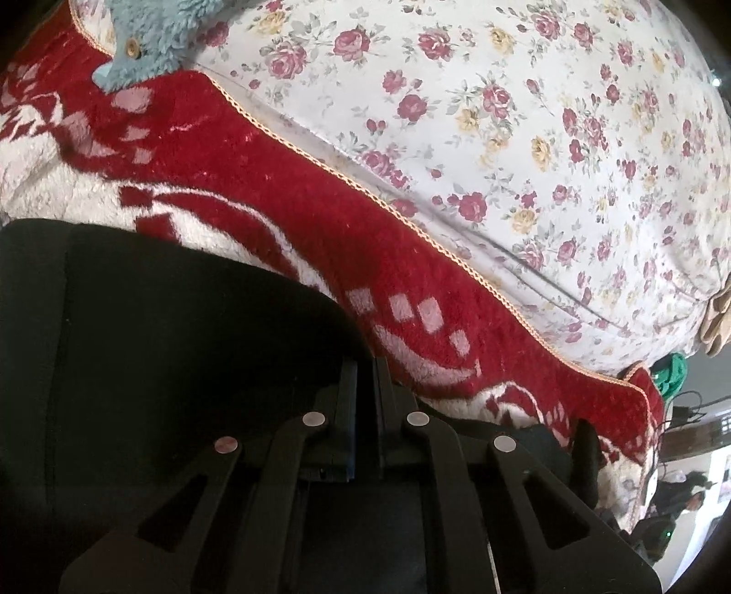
- I need the depth offset of the spot at pixel <526, 171> relative to the spot at pixel <220, 243>, please. Answer in inches. Number only.
= 2.3
- Can you tell how far the spot at pixel <136, 404> is from the camera, in inches? Number only.
= 3.0
- How far off is the spot at pixel <483, 420> from whoever took this picture, in inches? Number only.
= 6.9
- Is it more than 4in from the camera to the spot at pixel <446, 92>? Answer yes or no.
= Yes.
- Looking at this photo, what's the depth of the spot at pixel <336, 247>, in inches? Number only.
= 6.5
- Give me the depth of the spot at pixel <421, 127>. Answer in inches. Number only.
= 6.7
- I want to know how far the spot at pixel <336, 247> is from the spot at pixel <136, 404>. Answer in inches. Number only.
= 5.3
- Checking: how far is the spot at pixel <220, 243> from the spot at pixel <526, 171>, in inches? Number only.
= 8.8
